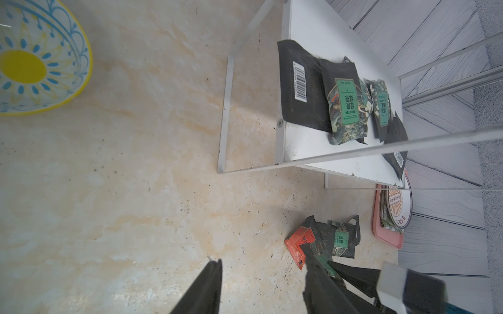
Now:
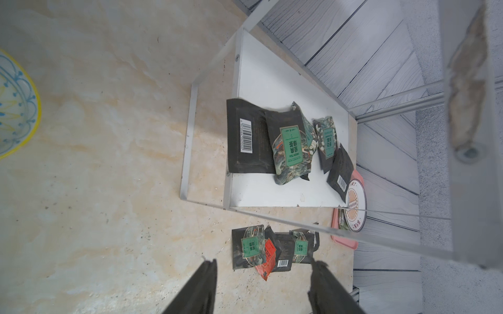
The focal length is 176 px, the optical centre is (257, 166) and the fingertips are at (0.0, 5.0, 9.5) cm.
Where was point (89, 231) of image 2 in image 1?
[132, 197]
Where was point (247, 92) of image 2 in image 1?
[298, 37]
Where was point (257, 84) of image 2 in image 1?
[310, 30]
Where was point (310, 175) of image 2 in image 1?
[367, 140]
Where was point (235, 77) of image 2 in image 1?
[285, 19]
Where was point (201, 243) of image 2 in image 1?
[238, 222]
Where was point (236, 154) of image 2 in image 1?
[290, 100]
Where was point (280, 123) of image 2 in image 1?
[335, 73]
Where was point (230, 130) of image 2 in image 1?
[283, 74]
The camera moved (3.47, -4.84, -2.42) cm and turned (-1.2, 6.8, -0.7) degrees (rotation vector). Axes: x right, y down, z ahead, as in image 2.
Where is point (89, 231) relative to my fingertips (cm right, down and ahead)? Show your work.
Same point in image 1: (132, 197)
Lens distortion: small, but non-square pixels can throw off triangulation
Depth ≈ 23.1 cm
Right of the camera ≈ -22.2 cm
Down from the camera ≈ 7.9 cm
From the fingertips = (right, down, depth) − fingertips = (-22.2, 7.9, 23.1) − (0.0, 5.0, 9.5) = (-22.2, 2.9, 13.6) cm
Would the fingertips close on that exact spot? no
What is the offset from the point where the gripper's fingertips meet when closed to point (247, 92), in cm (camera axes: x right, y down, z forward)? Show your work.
Same point in image 1: (298, 37)
Lens distortion: small
Without the rotation = (298, 37) rotated by (1.2, -6.8, 0.7) degrees = (279, 34)
Disparity in y = 34 − 92 = -58 px
Pixels from centre = 34 − 166 = -132 px
Depth = (focal length × move down − pixels from centre × move ahead) / disparity = (176 × (-4.84) − (-132) × (-2.42)) / (-58) = (-851.84 − 319.44) / (-58) = -1171.28 / (-58) = 20.2 cm
Right of the camera ≈ -1.2 cm
Down from the camera ≈ -7.9 cm
From the fingertips = (right, down, depth) − fingertips = (-1.2, -7.9, 20.2) − (0.0, 5.0, 9.5) = (-1.2, -12.9, 10.7) cm
Would the fingertips close on that exact spot? no
